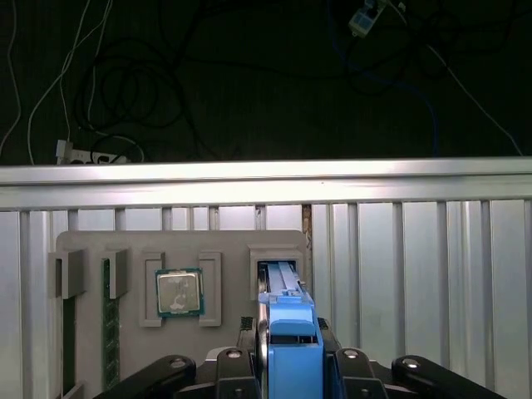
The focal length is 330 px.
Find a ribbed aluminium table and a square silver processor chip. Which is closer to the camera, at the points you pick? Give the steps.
Ribbed aluminium table: pixel (416, 265), depth: about 28.7 cm
Square silver processor chip: pixel (179, 292), depth: about 25.9 cm
Depths: 25.9 < 28.7
Closer: square silver processor chip
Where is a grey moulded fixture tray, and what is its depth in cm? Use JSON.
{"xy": [224, 245], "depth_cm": 27.3}
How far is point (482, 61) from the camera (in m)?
1.148
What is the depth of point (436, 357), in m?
0.287
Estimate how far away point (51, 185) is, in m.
0.277
